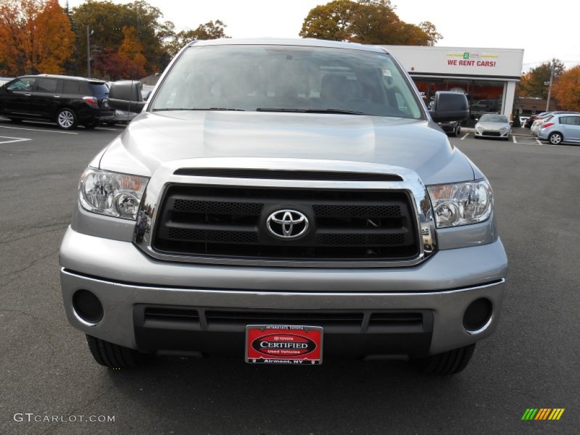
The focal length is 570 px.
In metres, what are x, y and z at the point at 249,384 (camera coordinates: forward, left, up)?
(2.98, 0.21, -0.87)

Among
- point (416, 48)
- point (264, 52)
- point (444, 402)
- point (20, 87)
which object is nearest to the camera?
point (444, 402)

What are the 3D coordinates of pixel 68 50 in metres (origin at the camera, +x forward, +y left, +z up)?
(49.53, 19.13, 14.47)

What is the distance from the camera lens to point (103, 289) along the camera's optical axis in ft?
7.93

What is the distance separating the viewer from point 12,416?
8.63 ft

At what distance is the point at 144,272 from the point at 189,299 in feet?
0.73

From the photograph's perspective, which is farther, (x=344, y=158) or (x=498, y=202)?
(x=498, y=202)

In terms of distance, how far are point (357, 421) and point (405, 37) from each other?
68.7m

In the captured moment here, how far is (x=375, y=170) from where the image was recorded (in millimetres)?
2424

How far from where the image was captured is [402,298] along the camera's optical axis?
92.8 inches

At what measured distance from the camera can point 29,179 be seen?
9.05 m

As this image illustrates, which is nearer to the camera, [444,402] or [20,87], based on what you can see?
[444,402]

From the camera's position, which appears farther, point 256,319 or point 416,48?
point 416,48

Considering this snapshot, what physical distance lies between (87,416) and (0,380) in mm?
613

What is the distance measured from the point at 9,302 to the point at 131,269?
2.10 metres

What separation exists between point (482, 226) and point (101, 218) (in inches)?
68.1

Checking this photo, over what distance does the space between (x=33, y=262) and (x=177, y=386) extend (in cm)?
256

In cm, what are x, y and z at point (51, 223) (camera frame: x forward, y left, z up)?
(625, 260, -6)

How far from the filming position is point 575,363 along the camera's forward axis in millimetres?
3375

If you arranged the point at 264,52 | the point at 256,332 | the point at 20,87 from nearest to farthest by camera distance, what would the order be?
1. the point at 256,332
2. the point at 264,52
3. the point at 20,87

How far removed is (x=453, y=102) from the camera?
4.43 m

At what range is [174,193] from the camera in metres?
2.43

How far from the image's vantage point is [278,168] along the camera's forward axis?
7.80 feet
